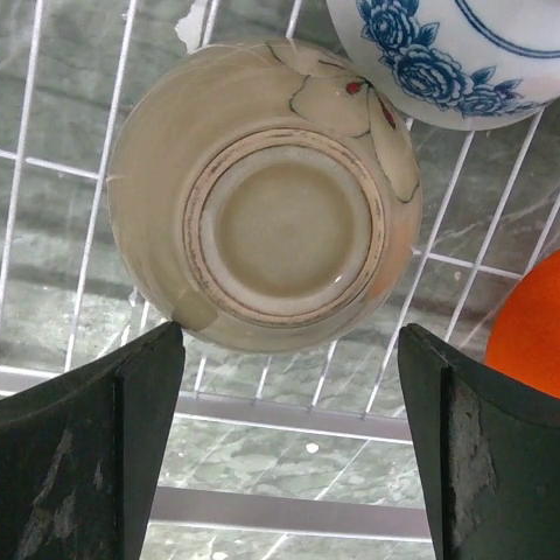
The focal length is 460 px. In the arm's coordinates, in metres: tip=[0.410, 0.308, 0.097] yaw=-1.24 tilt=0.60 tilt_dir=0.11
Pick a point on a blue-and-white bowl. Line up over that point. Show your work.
Blue-and-white bowl: at (464, 64)
Spot straight below the gripper: (299, 328)
Error right in the picture ≈ 0.052 m
Error up in the picture ≈ 0.080 m
Picture right, in the arm's axes = (cos(yaw), sin(yaw)) = (cos(-1.24), sin(-1.24)) = (0.325, -0.946)
Picture up, in the arm's axes = (-sin(yaw), cos(yaw)) = (0.946, 0.325)
Move = error right × picture right + error up × picture up = 0.052 × (0.325, -0.946) + 0.080 × (0.946, 0.325) = (0.093, -0.023) m
New position = tip + move = (0.410, 0.308) + (0.093, -0.023) = (0.503, 0.285) m
Distance to move = √(0.093² + (-0.023)²) = 0.096 m
Lined up to begin with (within 0.02 m)? 0.096 ≥ 0.02, so no
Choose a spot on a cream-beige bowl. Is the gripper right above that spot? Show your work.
Cream-beige bowl: at (265, 193)
Spot straight below the gripper: (299, 328)
Error right in the picture ≈ -0.010 m
Error up in the picture ≈ 0.045 m
Picture right, in the arm's axes = (cos(yaw), sin(yaw)) = (cos(-1.24), sin(-1.24)) = (0.325, -0.946)
Picture up, in the arm's axes = (-sin(yaw), cos(yaw)) = (0.946, 0.325)
Move = error right × picture right + error up × picture up = -0.010 × (0.325, -0.946) + 0.045 × (0.946, 0.325) = (0.039, 0.024) m
New position = tip + move = (0.410, 0.308) + (0.039, 0.024) = (0.449, 0.332) m
Distance to move = √(0.039² + 0.024²) = 0.046 m
Lined up (within 0.02 m)? 0.046 ≥ 0.02, so no
